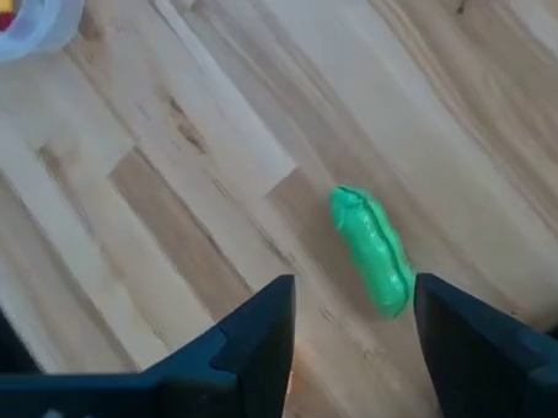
> How deep is the cucumber at x=370, y=251 relative to the fingertips, in the gripper's pointing direction? Answer in a sentence.
The fingertips would come level with the cucumber at x=370, y=251 after a forward move of 0.133 m.
